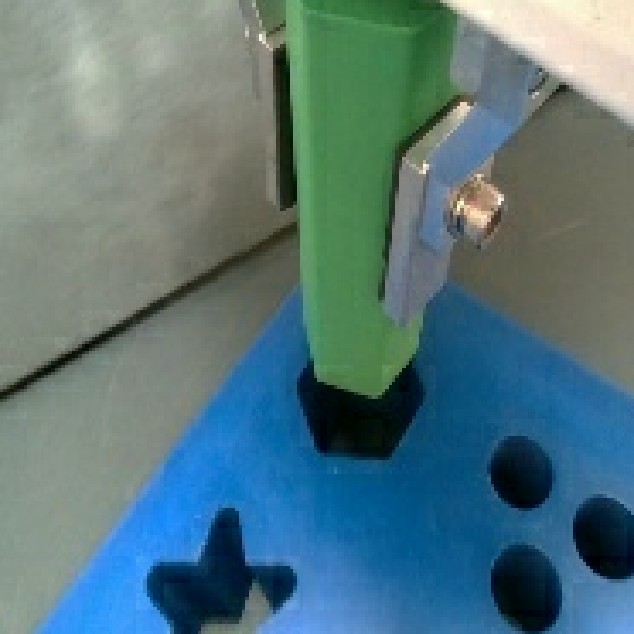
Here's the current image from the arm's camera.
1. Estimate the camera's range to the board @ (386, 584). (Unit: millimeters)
148 millimeters
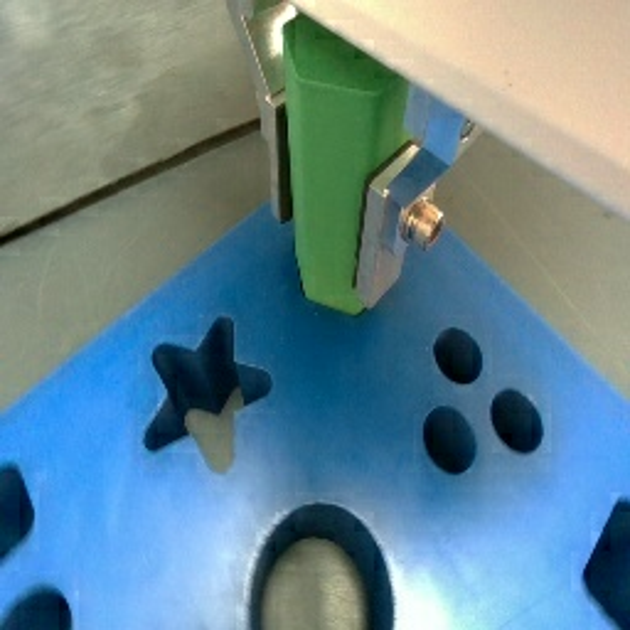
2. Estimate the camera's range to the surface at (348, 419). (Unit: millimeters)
138 millimeters
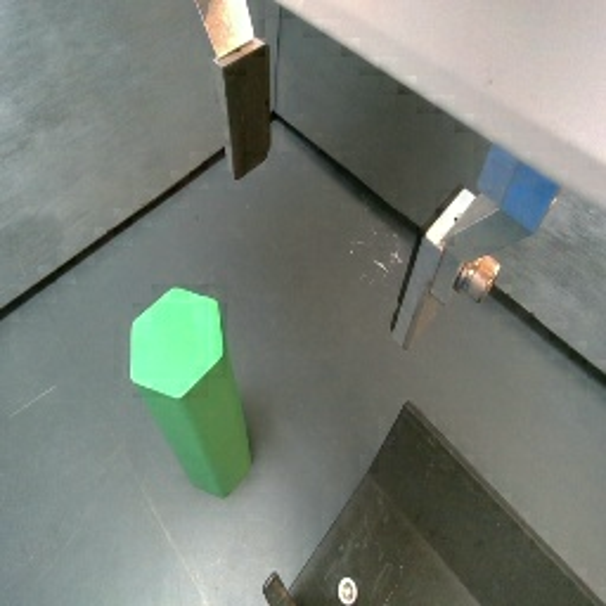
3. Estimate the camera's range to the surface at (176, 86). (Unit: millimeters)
330 millimeters
